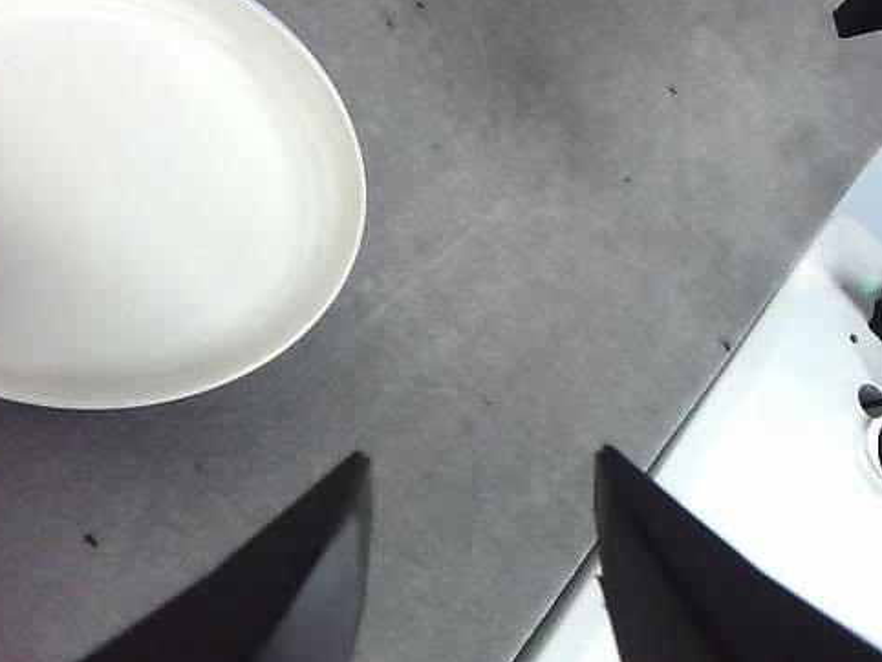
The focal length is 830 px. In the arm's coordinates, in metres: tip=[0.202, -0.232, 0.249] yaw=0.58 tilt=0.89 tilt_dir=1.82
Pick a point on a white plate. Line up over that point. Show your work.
White plate: pixel (129, 187)
Spot straight below the gripper: (259, 609)
Offset right in the picture: about -0.074 m
Offset up in the picture: about 0.152 m
Picture right, in the arm's axes = (cos(yaw), sin(yaw)) = (cos(0.58), sin(0.58)) = (0.836, 0.548)
Picture up, in the arm's axes = (-sin(yaw), cos(yaw)) = (-0.548, 0.836)
Move = offset right * picture right + offset up * picture up = -0.074 * (0.836, 0.548) + 0.152 * (-0.548, 0.836) = (-0.145, 0.087) m
Goal = tip + move = (0.202, -0.232) + (-0.145, 0.087) = (0.057, -0.145) m
Distance to move = sqrt((-0.145)^2 + 0.087^2) = 0.169 m
Lined up already (within 0.02 m)? 0.169 >= 0.02, so no
